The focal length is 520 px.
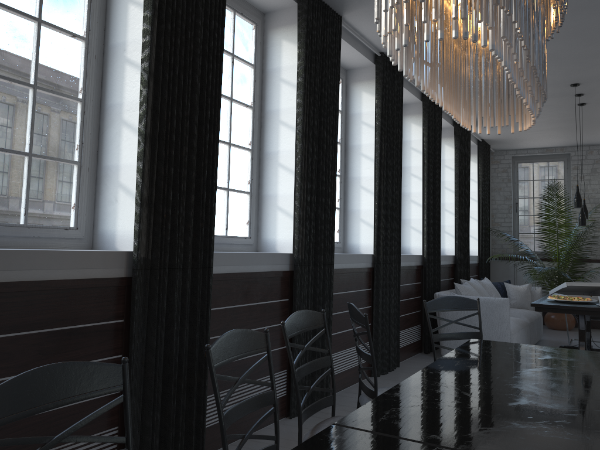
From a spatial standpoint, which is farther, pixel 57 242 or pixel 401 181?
pixel 401 181

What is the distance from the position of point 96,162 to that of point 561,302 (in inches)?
212

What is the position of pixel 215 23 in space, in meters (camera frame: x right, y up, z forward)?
(-0.51, 1.10, 3.15)

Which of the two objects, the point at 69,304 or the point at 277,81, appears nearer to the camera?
the point at 69,304

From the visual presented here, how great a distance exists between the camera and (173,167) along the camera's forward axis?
2.85 metres

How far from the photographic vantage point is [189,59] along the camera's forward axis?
9.72ft

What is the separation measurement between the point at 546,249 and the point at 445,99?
8435 millimetres

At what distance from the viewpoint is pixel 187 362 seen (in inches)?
115

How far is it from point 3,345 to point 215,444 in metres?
1.56

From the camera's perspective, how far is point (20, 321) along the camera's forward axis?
217 centimetres

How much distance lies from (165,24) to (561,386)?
260 centimetres

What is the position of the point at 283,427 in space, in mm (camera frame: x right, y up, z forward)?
(-113, -1563, 3636)

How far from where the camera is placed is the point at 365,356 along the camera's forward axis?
8.99ft

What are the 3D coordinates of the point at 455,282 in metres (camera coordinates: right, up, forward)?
(2.37, -1.19, 7.91)

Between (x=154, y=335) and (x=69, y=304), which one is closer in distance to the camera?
(x=69, y=304)

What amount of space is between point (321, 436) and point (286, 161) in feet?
9.08

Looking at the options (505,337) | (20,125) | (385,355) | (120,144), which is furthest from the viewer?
(505,337)

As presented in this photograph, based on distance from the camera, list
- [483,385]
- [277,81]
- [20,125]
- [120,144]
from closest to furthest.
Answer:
[483,385] → [20,125] → [120,144] → [277,81]

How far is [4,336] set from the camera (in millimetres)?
2111

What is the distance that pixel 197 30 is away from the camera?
301cm

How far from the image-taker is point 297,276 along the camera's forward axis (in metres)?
3.90

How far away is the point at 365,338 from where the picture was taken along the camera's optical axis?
16.7 ft

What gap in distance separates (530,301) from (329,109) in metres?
5.12
